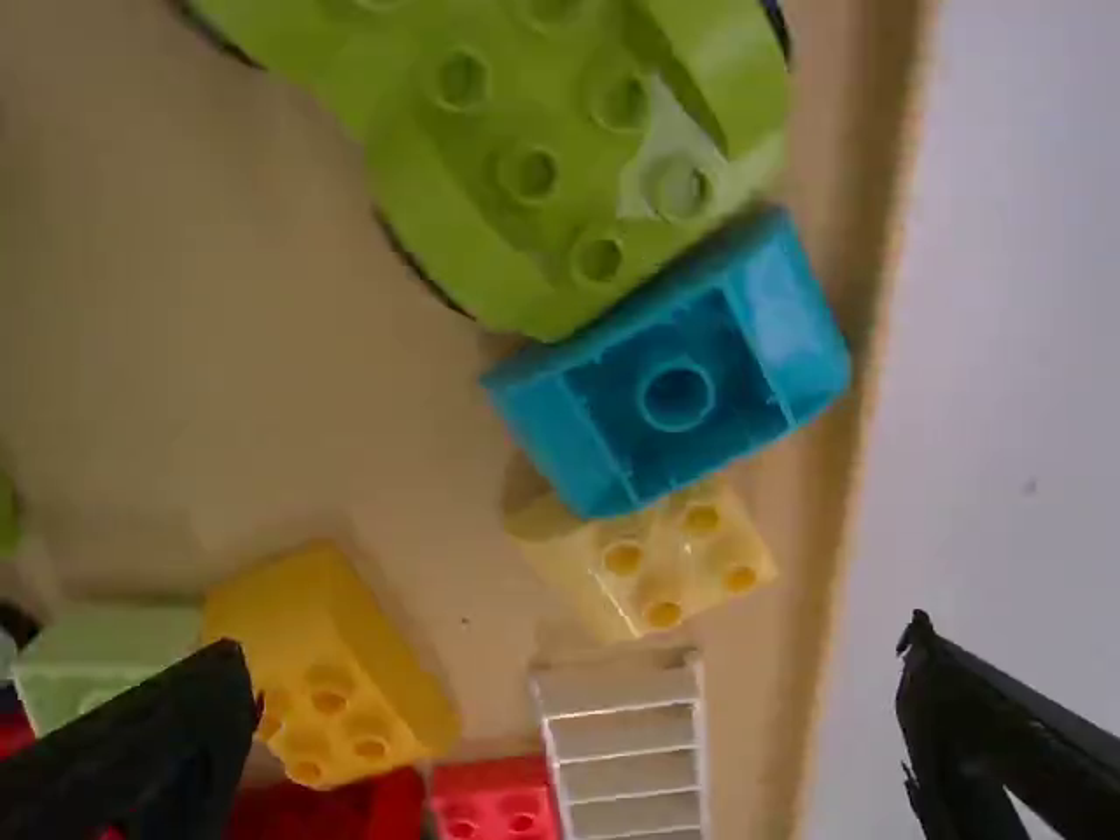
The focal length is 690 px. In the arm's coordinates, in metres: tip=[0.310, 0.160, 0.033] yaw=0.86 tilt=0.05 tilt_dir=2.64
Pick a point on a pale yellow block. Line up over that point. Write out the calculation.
Pale yellow block: at (664, 564)
Where the gripper would land: (580, 528)
Offset right in the picture ≈ 0.017 m
Offset up in the picture ≈ -0.009 m
Picture right, in the arm's axes = (cos(yaw), sin(yaw)) = (cos(0.86), sin(0.86)) = (0.652, 0.758)
Picture up, in the arm's axes = (-sin(yaw), cos(yaw)) = (-0.758, 0.652)
Move = offset right · picture right + offset up · picture up = 0.017 · (0.652, 0.758) + (-0.009) · (-0.758, 0.652) = (0.018, 0.007) m
Goal = tip + move = (0.310, 0.160) + (0.018, 0.007) = (0.328, 0.167) m
Distance to move = √(0.018² + 0.007²) = 0.019 m
Lined up to begin with (within 0.02 m)? 0.019 < 0.02, so yes
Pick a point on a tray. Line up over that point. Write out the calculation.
Tray: at (230, 387)
Where the gripper would land: (580, 528)
Offset right in the picture ≈ -0.069 m
Offset up in the picture ≈ 0.024 m
Picture right, in the arm's axes = (cos(yaw), sin(yaw)) = (cos(0.86), sin(0.86)) = (0.652, 0.758)
Picture up, in the arm's axes = (-sin(yaw), cos(yaw)) = (-0.758, 0.652)
Move = offset right · picture right + offset up · picture up = -0.069 · (0.652, 0.758) + 0.024 · (-0.758, 0.652) = (-0.063, -0.037) m
Goal = tip + move = (0.310, 0.160) + (-0.063, -0.037) = (0.247, 0.123) m
Distance to move = √((-0.063)² + (-0.037)²) = 0.073 m
Lined up to begin with (within 0.02 m)? 0.073 ≥ 0.02, so no
